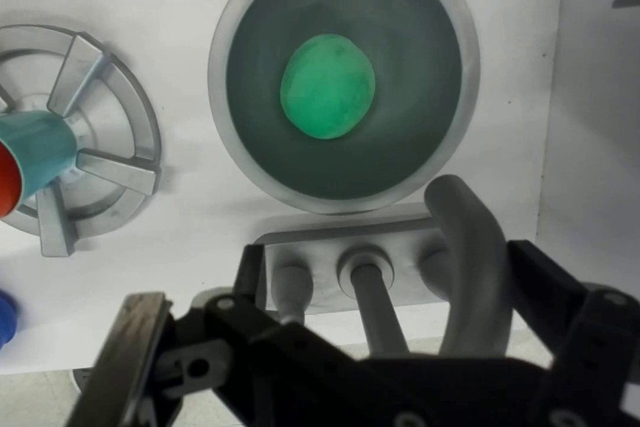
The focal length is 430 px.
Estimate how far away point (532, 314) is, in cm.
14.1
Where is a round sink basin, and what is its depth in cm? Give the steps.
Position in the image: (464, 118)
Edges: (210, 107), (474, 107)
Apparent size = 474 − 210 = 264 px
Real size ≈ 16.6 cm
Distance from the camera = focal length × real size ÷ apparent size = 430 × 16.6 ÷ 264 = 27.0 cm
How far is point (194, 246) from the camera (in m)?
0.325
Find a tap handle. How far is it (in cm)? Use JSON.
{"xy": [291, 287], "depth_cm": 29.3}
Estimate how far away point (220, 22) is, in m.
0.267
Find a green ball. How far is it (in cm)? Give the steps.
Position in the image: (328, 85)
Edges: (291, 122), (361, 52)
Apparent size = √((361 − 291)² + (122 − 52)²) = 99 px
Real size ≈ 6.5 cm
Distance from the camera = focal length × real size ÷ apparent size = 430 × 6.5 ÷ 99 = 28.2 cm
